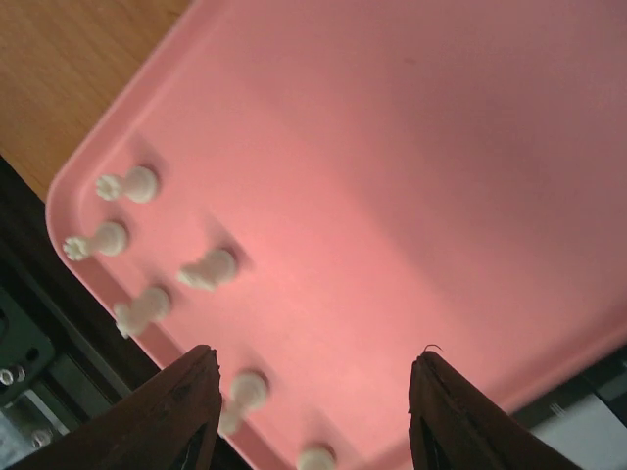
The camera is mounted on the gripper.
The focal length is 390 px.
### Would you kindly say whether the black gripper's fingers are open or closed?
Open

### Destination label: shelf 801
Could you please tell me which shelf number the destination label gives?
Shelf 801

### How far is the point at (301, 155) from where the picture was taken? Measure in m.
0.175

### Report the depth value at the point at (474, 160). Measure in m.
0.162

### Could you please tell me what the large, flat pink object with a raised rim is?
It is a pink tray.

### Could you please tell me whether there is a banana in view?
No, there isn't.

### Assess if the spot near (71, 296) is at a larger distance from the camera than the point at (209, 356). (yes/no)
Yes

